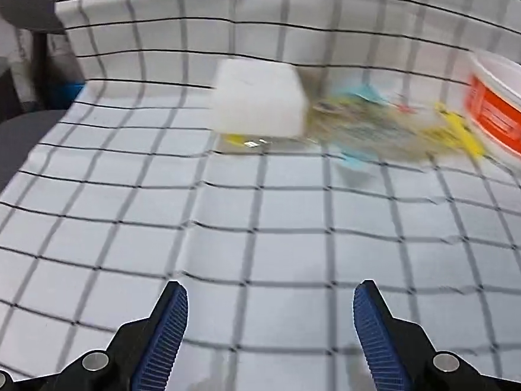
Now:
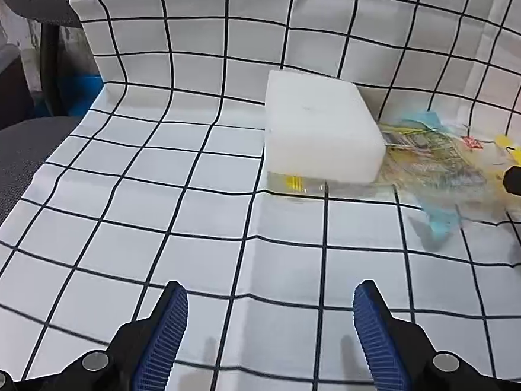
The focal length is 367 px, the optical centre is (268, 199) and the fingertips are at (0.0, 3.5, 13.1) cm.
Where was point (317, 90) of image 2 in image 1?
[259, 70]
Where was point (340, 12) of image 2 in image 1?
[275, 5]
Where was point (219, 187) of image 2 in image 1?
[179, 152]
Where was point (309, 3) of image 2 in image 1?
[249, 1]
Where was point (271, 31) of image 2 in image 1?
[220, 26]
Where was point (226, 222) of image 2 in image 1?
[183, 176]
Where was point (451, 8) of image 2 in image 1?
out of view
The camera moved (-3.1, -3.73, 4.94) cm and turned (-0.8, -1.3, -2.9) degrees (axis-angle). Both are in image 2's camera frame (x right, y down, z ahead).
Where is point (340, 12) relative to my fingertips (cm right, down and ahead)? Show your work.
In image 1: (275, 5)
Lens distortion: too large to triangulate
Depth: about 23.8 cm
Right of the camera: about 5.2 cm
Down from the camera: about -13.6 cm
Offset = (right, down, depth) - fingertips = (5.2, -13.6, 23.8) - (0.0, 3.5, 13.1) = (5.2, -17.1, 10.7) cm
Would the fingertips close on that exact spot? no
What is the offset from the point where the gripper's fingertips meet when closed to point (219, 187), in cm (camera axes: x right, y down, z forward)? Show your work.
In image 1: (179, 152)
Lens distortion: small
Corrected for the turn = (179, 152) rotated by (0.8, 1.3, 2.9) degrees = (190, 143)
Shift in y = 143 - 187 = -44 px
Pixels from centre = 143 - 199 = -56 px
Depth = (focal length * move down - pixels from centre * move ahead) / shift = (367 * (-3.73) - (-56) * 4.94) / (-44) = (-1368.91 - (-276.64)) / (-44) = -1092.27 / (-44) = 24.8 cm
Right of the camera = (x - centre x) * depth / focal length = (219 - 268) * 24.8 / 367 = -3.3 cm
Down from the camera = (y - centre y) * depth / focal length = (187 - 199) * 24.8 / 367 = -0.8 cm
Offset = (right, down, depth) - fingertips = (-3.3, -0.8, 24.8) - (0.0, 3.5, 13.1) = (-3.3, -4.3, 11.7) cm
Would the fingertips close on that exact spot? no
